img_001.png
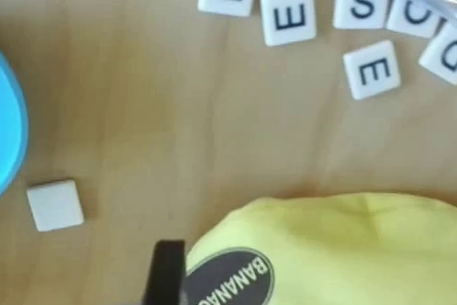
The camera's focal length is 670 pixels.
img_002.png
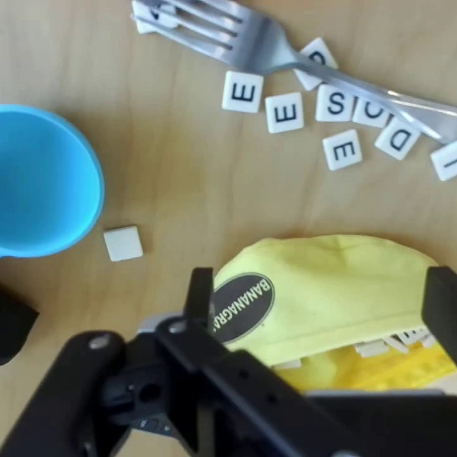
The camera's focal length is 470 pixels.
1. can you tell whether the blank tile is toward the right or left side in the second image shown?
left
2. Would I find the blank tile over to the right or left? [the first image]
left
